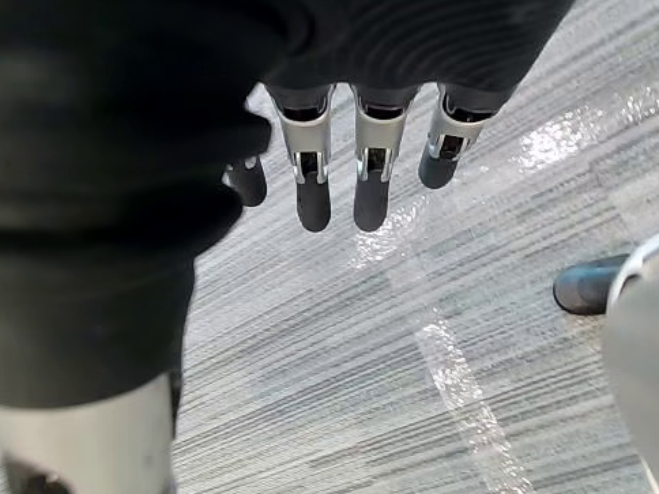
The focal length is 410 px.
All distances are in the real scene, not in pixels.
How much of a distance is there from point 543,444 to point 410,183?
372mm

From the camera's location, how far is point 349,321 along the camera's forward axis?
2.032 feet

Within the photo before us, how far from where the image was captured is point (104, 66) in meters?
0.04

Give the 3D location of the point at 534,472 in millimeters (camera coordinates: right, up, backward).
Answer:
(254, -280, -511)

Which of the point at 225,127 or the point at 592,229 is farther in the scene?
the point at 592,229

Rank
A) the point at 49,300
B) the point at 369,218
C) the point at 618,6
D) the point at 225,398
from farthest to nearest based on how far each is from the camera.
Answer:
the point at 225,398 > the point at 618,6 > the point at 369,218 > the point at 49,300

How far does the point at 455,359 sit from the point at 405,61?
21.27 inches

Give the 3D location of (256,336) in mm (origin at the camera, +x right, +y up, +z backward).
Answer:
(-122, -149, -698)

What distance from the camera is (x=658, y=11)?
0.45m

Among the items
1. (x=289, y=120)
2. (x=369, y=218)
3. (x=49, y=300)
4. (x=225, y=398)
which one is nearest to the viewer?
(x=49, y=300)

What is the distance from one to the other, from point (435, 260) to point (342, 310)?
0.16 m

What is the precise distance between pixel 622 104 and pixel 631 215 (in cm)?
13.2

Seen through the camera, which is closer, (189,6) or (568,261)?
(189,6)

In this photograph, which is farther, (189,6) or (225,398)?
(225,398)

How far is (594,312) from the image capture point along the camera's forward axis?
465 mm

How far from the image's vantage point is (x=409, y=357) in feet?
1.90

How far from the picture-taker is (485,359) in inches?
21.02

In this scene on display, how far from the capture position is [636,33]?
0.46 meters

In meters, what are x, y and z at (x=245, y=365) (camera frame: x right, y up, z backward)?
(-0.142, -0.199, -0.711)

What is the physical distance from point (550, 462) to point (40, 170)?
2.011 ft

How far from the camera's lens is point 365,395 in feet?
2.00

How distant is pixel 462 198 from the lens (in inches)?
21.33
